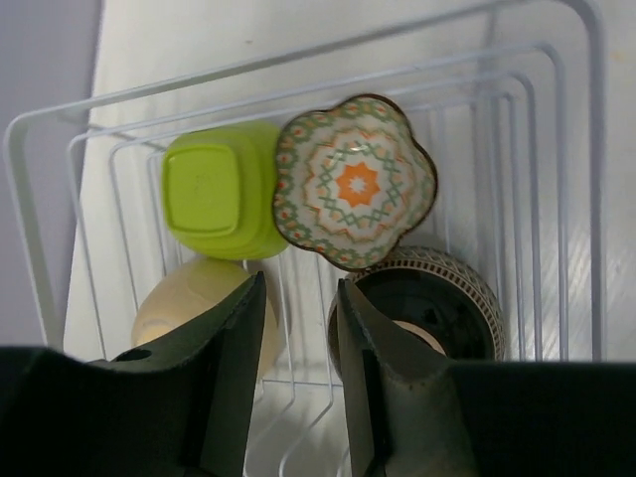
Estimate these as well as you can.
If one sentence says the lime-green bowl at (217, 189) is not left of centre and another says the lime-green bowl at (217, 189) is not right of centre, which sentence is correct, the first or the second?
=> the second
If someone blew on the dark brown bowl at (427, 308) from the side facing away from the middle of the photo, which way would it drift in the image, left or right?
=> left
